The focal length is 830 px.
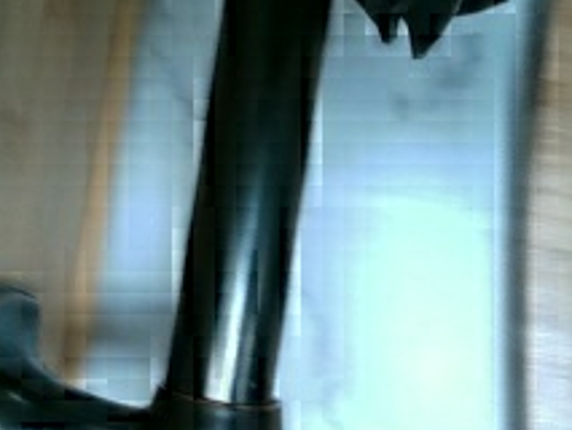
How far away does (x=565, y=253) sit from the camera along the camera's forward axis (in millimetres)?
232

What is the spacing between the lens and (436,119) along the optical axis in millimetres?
240

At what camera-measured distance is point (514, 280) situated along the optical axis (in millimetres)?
237

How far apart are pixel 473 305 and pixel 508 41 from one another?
7.5cm

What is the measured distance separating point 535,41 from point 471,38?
0.057 feet

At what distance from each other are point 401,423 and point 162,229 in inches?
3.42

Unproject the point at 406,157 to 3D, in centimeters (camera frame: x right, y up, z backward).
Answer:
(3.5, 1.7, -24.0)

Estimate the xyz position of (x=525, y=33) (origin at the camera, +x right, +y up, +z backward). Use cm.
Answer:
(6.7, 5.1, -23.7)

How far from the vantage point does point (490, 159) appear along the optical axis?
0.238 meters

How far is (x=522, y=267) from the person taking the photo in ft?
0.776

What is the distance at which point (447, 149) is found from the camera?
240mm

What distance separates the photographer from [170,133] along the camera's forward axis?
23.8cm

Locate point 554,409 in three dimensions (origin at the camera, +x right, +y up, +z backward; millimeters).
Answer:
(72, -52, -232)

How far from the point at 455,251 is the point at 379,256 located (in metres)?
0.021

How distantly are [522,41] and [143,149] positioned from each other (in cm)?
11.2

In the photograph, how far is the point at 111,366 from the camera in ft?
0.777

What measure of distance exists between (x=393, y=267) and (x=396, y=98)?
0.160ft

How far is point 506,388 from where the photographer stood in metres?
0.236
